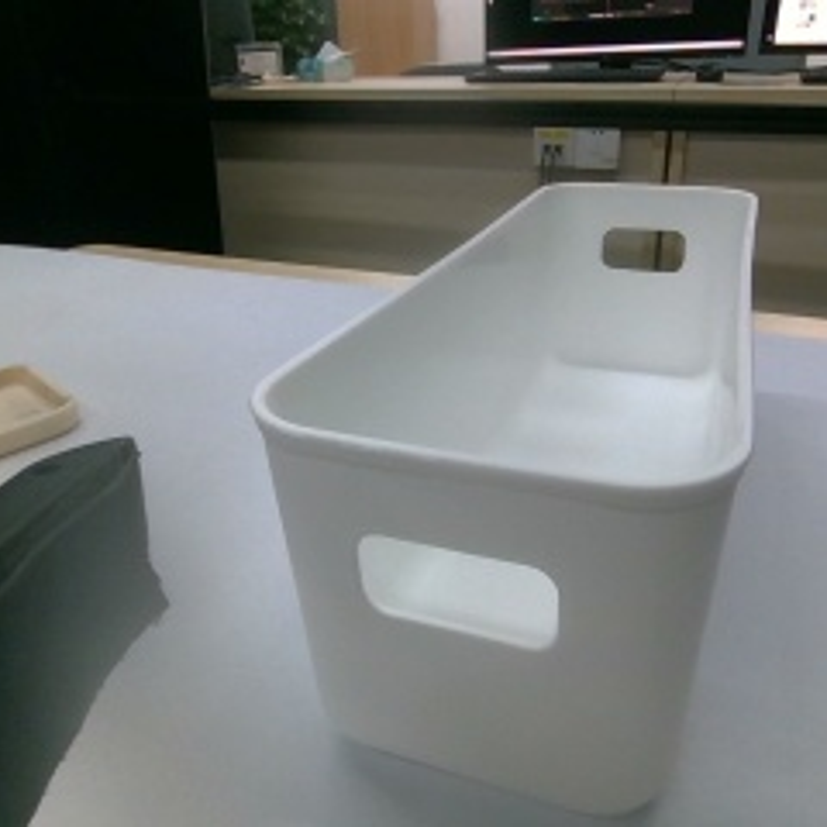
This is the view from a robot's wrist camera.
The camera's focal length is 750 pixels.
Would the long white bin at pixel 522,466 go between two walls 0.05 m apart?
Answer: Nope.
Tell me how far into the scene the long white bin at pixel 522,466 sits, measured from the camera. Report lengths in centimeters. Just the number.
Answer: 12.8
